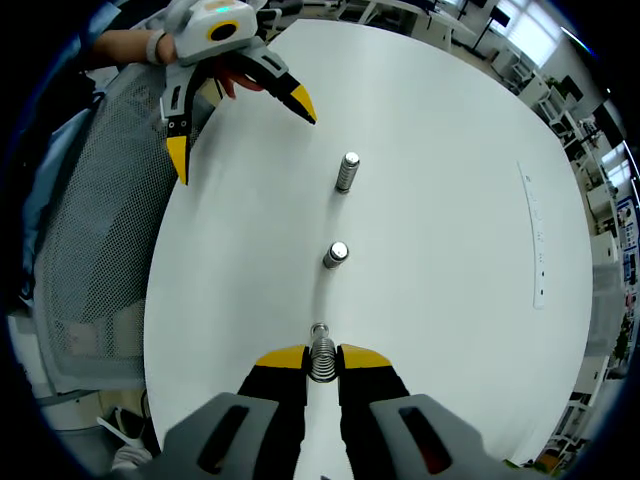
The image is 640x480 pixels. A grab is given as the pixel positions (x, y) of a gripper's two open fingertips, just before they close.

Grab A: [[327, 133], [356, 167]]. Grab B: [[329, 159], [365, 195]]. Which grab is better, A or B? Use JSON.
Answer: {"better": "B", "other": "finger_hits_object"}

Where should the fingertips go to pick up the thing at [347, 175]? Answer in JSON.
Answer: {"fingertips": [[328, 171], [364, 182]]}

